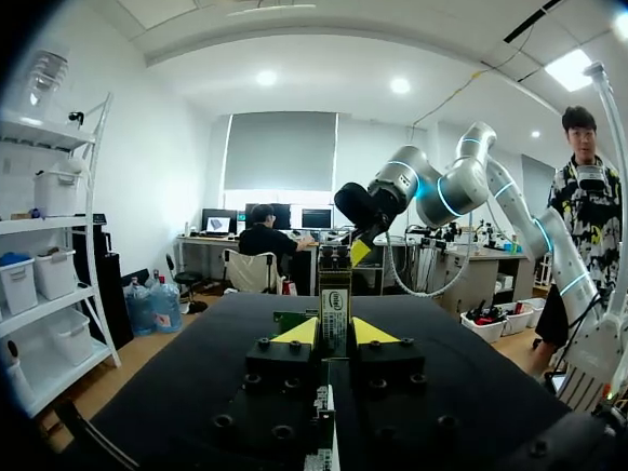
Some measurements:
(1) Estimate depth: the slim optical module at [333, 319]. Measure in feet.
Solution: ~0.4 feet
(2) Is the point at [196, 255] at less than 20 feet from the camera?
Solution: yes
(3) depth from camera for the point at [402, 83]
Measure in feet.
Solution: ~6.5 feet
(4) Does the camera see the point at [425, 211] at a greater distance than the point at [209, 292]?
Solution: no
